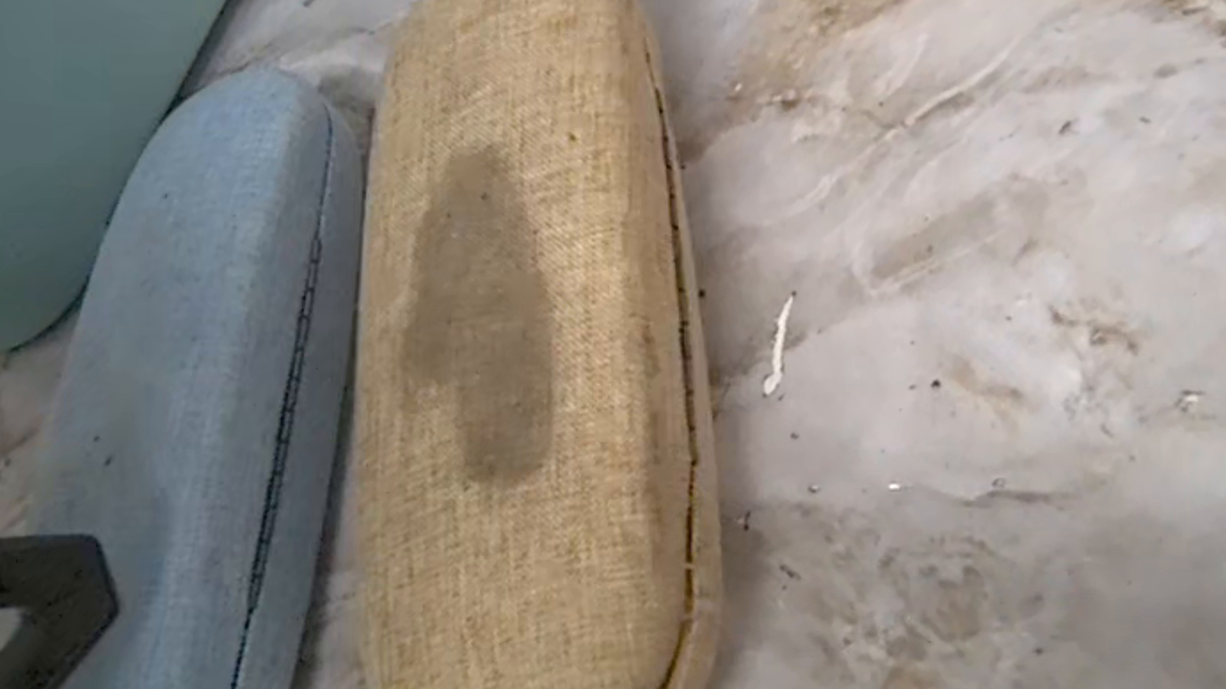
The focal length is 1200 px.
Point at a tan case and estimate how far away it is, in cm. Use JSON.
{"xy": [537, 505], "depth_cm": 19.3}
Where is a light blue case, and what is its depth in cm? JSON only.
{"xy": [194, 439], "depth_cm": 22.3}
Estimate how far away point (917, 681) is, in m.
0.193
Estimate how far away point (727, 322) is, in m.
0.229
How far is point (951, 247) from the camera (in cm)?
21.8
